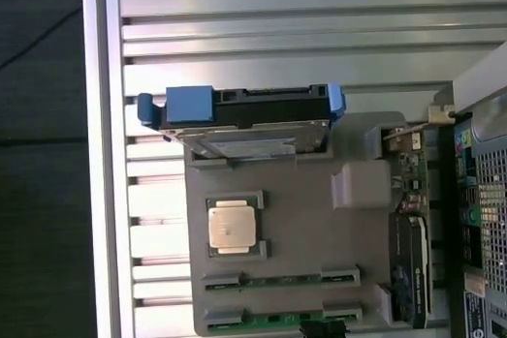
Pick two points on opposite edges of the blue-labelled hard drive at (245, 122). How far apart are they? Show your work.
Physical size ~ 11.3 cm
Edges: (143, 124), (336, 121)
Apparent size = sqrt((336 - 143)**2 + (124 - 121)**2) = 193 px
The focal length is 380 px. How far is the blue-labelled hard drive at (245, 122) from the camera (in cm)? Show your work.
Depth = focal length * physical size / apparent size = 380 * 11.3 / 193 = 22.2 cm
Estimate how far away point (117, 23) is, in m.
0.378
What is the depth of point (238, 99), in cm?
22.3
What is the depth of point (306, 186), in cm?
37.1
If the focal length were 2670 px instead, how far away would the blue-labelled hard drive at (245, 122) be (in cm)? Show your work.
Depth = focal length * physical size / apparent size = 2670 * 11.3 / 193 = 156.3 cm
